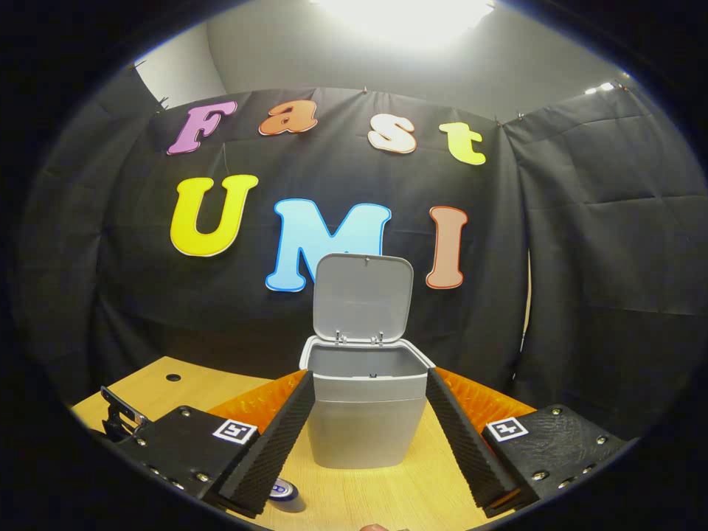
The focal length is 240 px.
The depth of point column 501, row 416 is 7.0cm.
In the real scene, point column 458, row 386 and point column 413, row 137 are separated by 89.2cm, point to point.
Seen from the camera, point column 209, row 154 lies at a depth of 64.2cm.
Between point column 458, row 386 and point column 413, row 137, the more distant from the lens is point column 413, row 137.
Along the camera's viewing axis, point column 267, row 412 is 8.7cm out.
